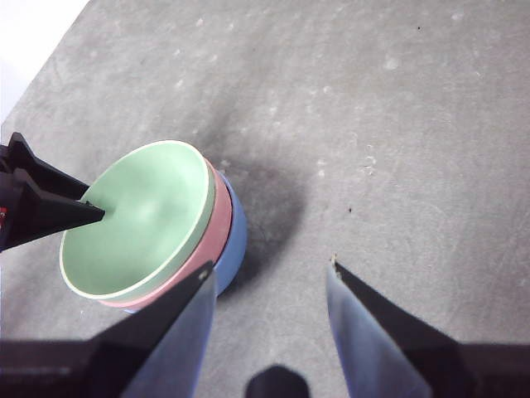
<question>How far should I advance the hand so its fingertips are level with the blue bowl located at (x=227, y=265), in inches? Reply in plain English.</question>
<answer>Along where the gripper points, the separation between its tips and the blue bowl located at (x=227, y=265) is 6 in.</answer>
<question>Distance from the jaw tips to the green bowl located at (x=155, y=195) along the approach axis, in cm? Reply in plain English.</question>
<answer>Depth-wise, along the approach, the green bowl located at (x=155, y=195) lies in front of the fingers by 24 cm.</answer>
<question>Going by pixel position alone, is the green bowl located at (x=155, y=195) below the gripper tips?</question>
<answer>No.</answer>
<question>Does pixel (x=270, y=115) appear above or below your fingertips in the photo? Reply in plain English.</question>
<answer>Pixel (x=270, y=115) appears above the fingertips in the photo.</answer>
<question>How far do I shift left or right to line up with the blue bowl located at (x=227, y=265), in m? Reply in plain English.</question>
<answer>To line the gripper up with the blue bowl located at (x=227, y=265), it needs to move 0.04 m left.</answer>
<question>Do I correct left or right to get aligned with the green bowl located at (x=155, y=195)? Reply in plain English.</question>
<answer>To line up with the green bowl located at (x=155, y=195), the gripper must shift left.</answer>
